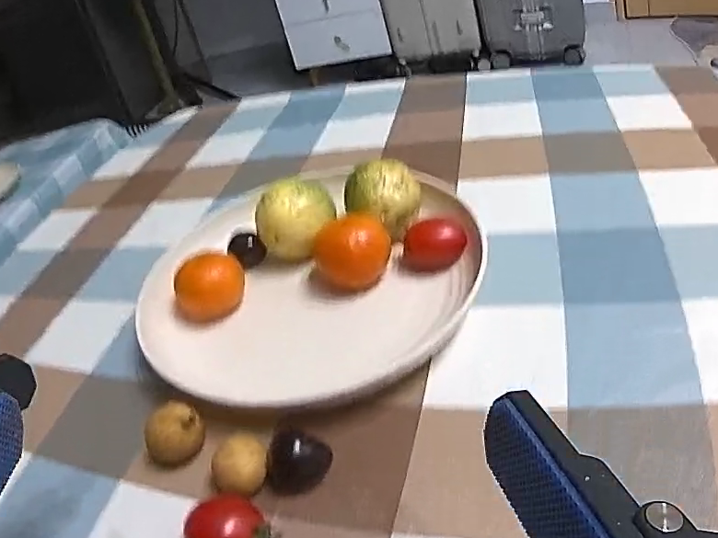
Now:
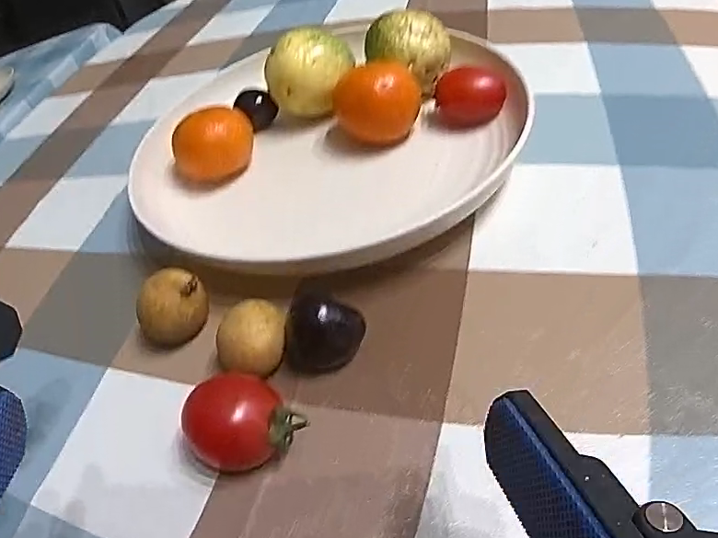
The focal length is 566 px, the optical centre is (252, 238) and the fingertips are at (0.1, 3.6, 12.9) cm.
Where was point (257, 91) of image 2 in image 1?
[248, 233]
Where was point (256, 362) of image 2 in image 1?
[243, 486]
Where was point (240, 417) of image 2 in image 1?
[230, 528]
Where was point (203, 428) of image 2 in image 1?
[201, 536]
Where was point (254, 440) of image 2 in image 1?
out of view
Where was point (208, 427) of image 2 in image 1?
[204, 535]
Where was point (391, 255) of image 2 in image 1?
[357, 397]
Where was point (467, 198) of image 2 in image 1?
[424, 346]
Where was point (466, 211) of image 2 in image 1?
[423, 358]
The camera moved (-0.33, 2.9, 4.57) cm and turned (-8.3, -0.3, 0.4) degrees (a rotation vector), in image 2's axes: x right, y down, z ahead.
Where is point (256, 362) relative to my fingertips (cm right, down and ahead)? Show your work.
Match in image 1: (243, 486)
Lens distortion: too large to triangulate
Estimated depth ≈ 19.1 cm
Right of the camera = (x - centre x) * depth / focal length = (256 - 252) * 19.1 / 566 = 0.1 cm
Down from the camera = (y - centre y) * depth / focal length = (362 - 238) * 19.1 / 566 = 4.2 cm
Offset = (right, down, depth) - fingertips = (0.1, 4.2, 19.1) - (0.1, 3.6, 12.9) = (0.0, 0.6, 6.2) cm
Between the fingers? no
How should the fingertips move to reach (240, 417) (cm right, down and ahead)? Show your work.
Match in image 1: (230, 528)
Lens distortion: too large to triangulate
Estimated depth ≈ 16.3 cm
Right of the camera ≈ -0.4 cm
Down from the camera ≈ 5.3 cm
Offset = (right, down, depth) - fingertips = (-0.4, 5.3, 16.3) - (0.1, 3.6, 12.9) = (-0.5, 1.7, 3.4) cm
Between the fingers? no
